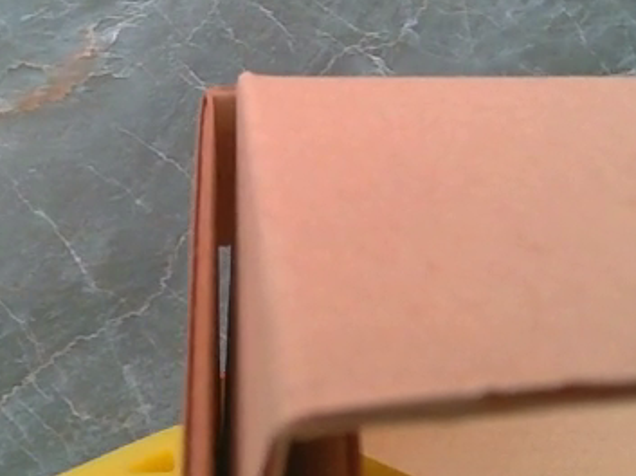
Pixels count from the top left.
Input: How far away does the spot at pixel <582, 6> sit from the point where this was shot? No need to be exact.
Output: 7in
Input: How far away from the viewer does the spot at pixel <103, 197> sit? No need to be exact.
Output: 6in
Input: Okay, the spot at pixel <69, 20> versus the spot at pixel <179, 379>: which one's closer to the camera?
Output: the spot at pixel <179, 379>
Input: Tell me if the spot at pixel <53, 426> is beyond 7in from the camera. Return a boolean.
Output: false
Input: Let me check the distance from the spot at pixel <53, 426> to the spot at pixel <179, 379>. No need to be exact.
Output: 1in
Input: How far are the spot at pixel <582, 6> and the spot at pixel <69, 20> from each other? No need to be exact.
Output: 5in
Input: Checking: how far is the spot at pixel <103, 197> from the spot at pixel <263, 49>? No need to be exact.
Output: 2in
